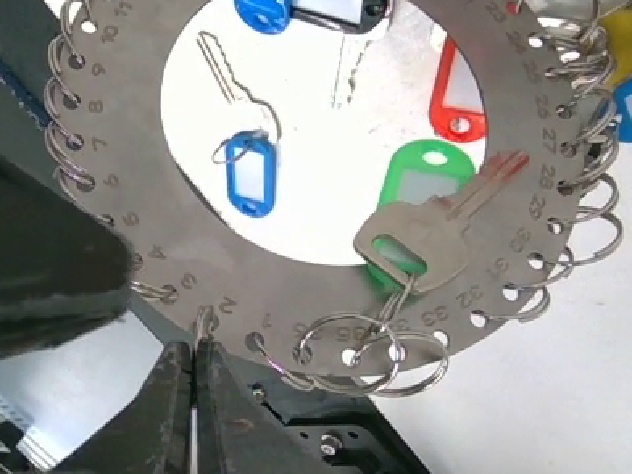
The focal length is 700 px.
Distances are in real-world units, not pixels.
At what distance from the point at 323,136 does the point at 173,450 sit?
8.25 inches

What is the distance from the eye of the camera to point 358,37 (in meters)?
0.247

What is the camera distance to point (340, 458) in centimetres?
44.7

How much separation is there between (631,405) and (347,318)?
195 mm

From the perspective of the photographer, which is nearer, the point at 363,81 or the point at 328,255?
the point at 363,81

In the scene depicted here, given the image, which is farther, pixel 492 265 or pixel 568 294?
pixel 568 294

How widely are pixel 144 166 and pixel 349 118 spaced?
10.9cm

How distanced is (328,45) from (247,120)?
0.172 ft

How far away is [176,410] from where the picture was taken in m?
0.099

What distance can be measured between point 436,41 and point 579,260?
0.096m

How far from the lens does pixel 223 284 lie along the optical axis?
0.579 feet

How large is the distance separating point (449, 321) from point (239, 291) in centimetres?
5.2

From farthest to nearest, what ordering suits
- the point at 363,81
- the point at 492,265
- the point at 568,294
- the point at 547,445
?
the point at 547,445 → the point at 568,294 → the point at 363,81 → the point at 492,265

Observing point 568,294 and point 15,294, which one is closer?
point 15,294

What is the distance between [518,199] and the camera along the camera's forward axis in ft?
0.635

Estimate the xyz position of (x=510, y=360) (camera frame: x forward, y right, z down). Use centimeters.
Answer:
(32.7, 8.5, 5.6)

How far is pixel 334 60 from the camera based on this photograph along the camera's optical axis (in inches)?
10.11

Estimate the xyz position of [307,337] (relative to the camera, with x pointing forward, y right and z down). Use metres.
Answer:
(0.173, -0.003, 0.025)

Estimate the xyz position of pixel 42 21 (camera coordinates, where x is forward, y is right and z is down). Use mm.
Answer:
(296, -120, -95)

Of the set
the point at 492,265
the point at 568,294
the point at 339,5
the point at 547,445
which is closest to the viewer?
the point at 492,265

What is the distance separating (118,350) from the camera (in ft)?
1.582

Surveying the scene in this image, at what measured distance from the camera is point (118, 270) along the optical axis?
0.102 m

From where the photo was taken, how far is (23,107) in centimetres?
33.9
